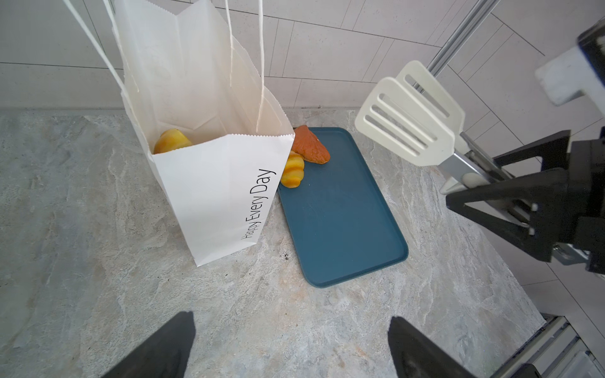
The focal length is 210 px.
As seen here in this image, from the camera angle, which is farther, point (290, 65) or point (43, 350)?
point (290, 65)

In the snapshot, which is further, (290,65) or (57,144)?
(290,65)

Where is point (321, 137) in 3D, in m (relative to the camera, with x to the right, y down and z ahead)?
(0.082, -0.164, 0.601)

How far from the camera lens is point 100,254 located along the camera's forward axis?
0.34m

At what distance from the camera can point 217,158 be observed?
0.558 ft

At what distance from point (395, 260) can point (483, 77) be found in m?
0.57

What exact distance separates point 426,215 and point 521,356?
0.32m

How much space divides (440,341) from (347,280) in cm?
21.8

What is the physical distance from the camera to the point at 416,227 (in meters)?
0.55

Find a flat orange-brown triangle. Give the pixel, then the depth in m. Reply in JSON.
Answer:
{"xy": [309, 148], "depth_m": 0.512}

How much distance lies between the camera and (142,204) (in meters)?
0.39

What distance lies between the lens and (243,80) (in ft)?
0.80

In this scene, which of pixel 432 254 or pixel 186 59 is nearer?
pixel 186 59

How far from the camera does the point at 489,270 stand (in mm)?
552

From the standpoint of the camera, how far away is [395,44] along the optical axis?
607mm

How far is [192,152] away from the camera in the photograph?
15.2 cm

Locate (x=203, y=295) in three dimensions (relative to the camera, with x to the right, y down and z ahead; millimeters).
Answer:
(-146, 147, 348)
